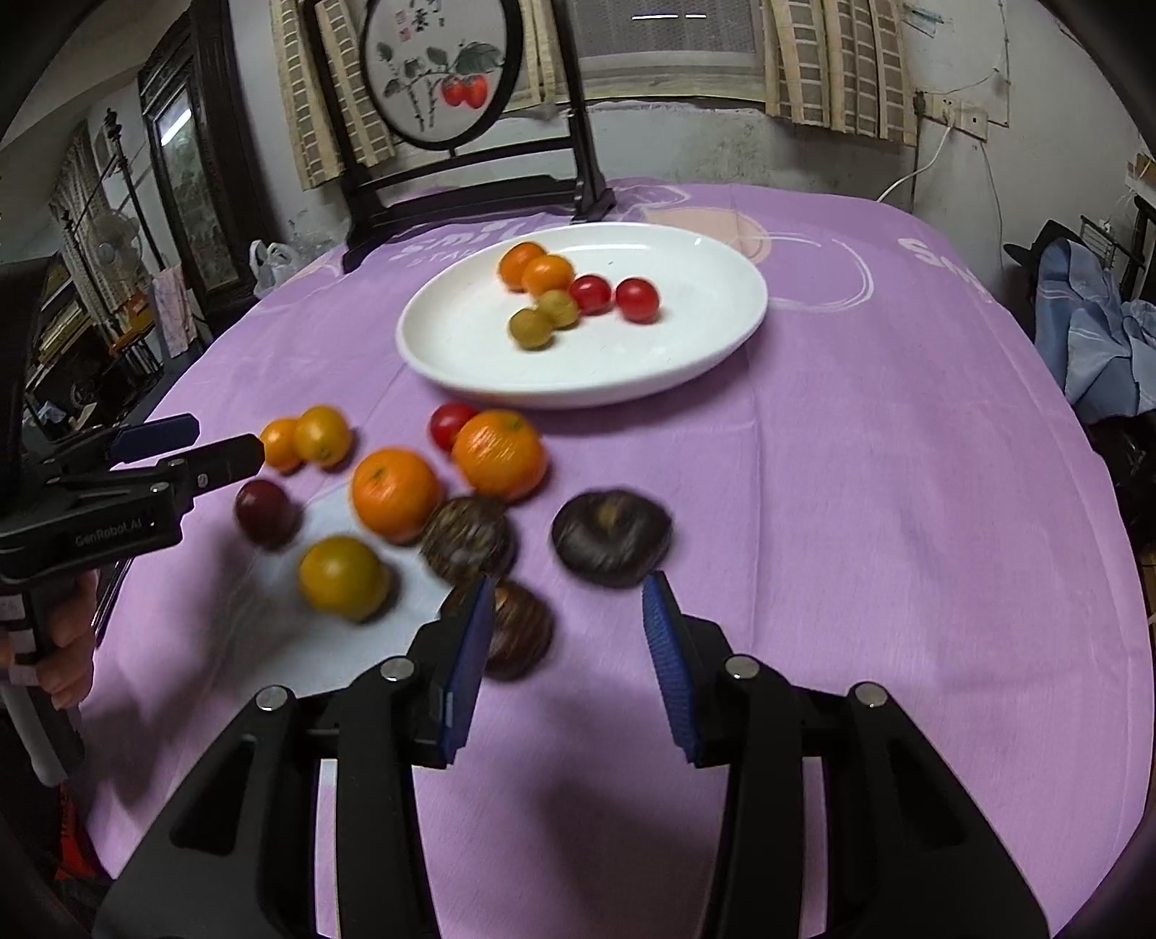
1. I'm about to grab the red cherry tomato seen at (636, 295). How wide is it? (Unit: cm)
2.9cm
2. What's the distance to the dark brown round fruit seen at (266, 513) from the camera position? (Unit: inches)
7.8in
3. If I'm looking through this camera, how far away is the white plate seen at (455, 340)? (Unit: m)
0.303m
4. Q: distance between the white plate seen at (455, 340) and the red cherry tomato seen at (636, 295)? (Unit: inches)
5.2in
